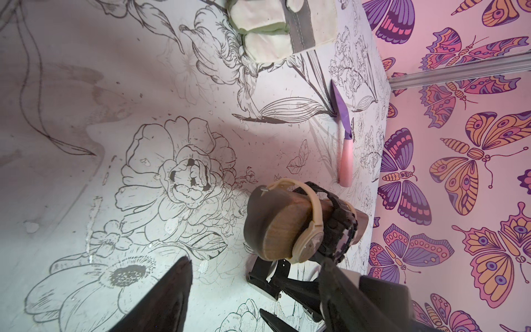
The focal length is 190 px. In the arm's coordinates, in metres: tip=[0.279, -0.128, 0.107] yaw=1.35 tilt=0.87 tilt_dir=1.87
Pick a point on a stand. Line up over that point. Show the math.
Stand: pixel (275, 227)
Spot straight below the gripper: (176, 218)
Gap right in the image ≈ 0.031 m
Gap up in the image ≈ 0.007 m (measured parallel to the ground, though from here the point appears below the landing spot)
Image right, in the arm's axes = (cos(yaw), sin(yaw)) = (cos(1.35), sin(1.35)) = (0.219, 0.976)
Image up, in the arm's axes = (-sin(yaw), cos(yaw)) = (-0.976, 0.219)
Move = gap right × image right + gap up × image up = 0.031 × (0.219, 0.976) + 0.007 × (-0.976, 0.219) = (0.000, 0.032) m
Target = tip + move = (0.279, -0.128) + (0.000, 0.032) = (0.279, -0.096) m
Length of the move = √(0.000² + 0.032²) = 0.032 m
Lined up already (within 0.02 m)? 0.032 ≥ 0.02, so no
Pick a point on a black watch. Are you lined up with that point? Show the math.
Black watch: pixel (340, 230)
Spot straight below the gripper: (176, 218)
Gap right in the image ≈ 0.105 m
Gap up in the image ≈ -0.013 m
Image right, in the arm's axes = (cos(yaw), sin(yaw)) = (cos(1.35), sin(1.35)) = (0.219, 0.976)
Image up, in the arm's axes = (-sin(yaw), cos(yaw)) = (-0.976, 0.219)
Move = gap right × image right + gap up × image up = 0.105 × (0.219, 0.976) + (-0.013) × (-0.976, 0.219) = (0.036, 0.100) m
Target = tip + move = (0.279, -0.128) + (0.036, 0.100) = (0.315, -0.028) m
Length of the move = √(0.036² + 0.100²) = 0.106 m
Lined up (within 0.02 m)? 0.106 ≥ 0.02, so no
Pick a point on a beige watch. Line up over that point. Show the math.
Beige watch: pixel (311, 227)
Spot straight below the gripper: (176, 218)
Gap right in the image ≈ 0.064 m
Gap up in the image ≈ -0.001 m
Image right, in the arm's axes = (cos(yaw), sin(yaw)) = (cos(1.35), sin(1.35)) = (0.219, 0.976)
Image up, in the arm's axes = (-sin(yaw), cos(yaw)) = (-0.976, 0.219)
Move = gap right × image right + gap up × image up = 0.064 × (0.219, 0.976) + (-0.001) × (-0.976, 0.219) = (0.015, 0.062) m
Target = tip + move = (0.279, -0.128) + (0.015, 0.062) = (0.294, -0.066) m
Length of the move = √(0.015² + 0.062²) = 0.064 m
Lined up already (within 0.02 m)? 0.064 ≥ 0.02, so no
